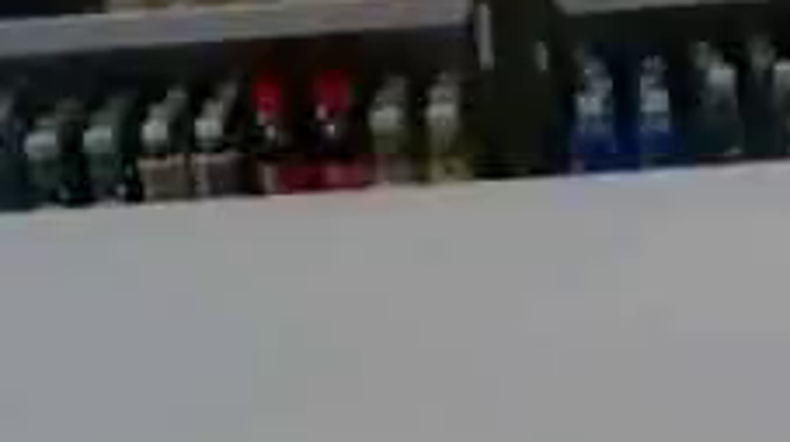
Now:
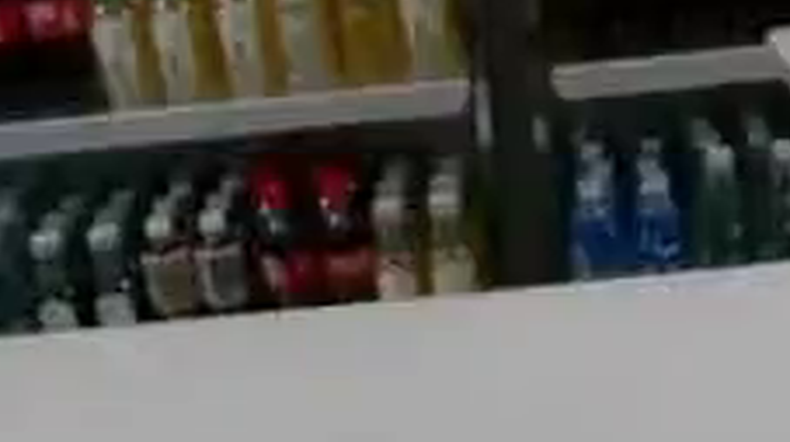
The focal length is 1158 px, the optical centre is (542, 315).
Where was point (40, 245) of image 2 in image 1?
[35, 146]
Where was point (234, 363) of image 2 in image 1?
[235, 245]
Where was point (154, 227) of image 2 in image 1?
[151, 132]
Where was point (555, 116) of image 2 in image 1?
[558, 29]
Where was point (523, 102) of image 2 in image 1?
[525, 21]
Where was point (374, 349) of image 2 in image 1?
[374, 235]
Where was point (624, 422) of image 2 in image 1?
[623, 308]
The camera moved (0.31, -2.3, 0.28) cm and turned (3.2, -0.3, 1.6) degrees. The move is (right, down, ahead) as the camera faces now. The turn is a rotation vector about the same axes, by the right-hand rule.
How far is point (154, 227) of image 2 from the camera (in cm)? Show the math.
In image 1: (151, 132)
Lens distortion: small
Without the rotation = (151, 132) rotated by (-3.2, 0.3, -1.6) degrees = (156, 209)
Disparity in y = 209 - 227 = -18 px
Pixels from centre = 209 - 315 = -106 px
Depth = (focal length * move down - pixels from centre * move ahead) / disparity = (1158 * (-2.3) - (-106) * 0.28) / (-18) = (-2663.4 - (-29.68)) / (-18) = -2633.72 / (-18) = 146.3 cm
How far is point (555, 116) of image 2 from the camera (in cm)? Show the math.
In image 1: (558, 29)
Lens distortion: small
Without the rotation = (558, 29) rotated by (-3.2, 0.3, -1.6) degrees = (557, 96)
Disparity in y = 96 - 116 = -20 px
Pixels from centre = 96 - 315 = -219 px
Depth = (focal length * move down - pixels from centre * move ahead) / disparity = (1158 * (-2.3) - (-219) * 0.28) / (-20) = (-2663.4 - (-61.32)) / (-20) = -2602.08 / (-20) = 130.1 cm
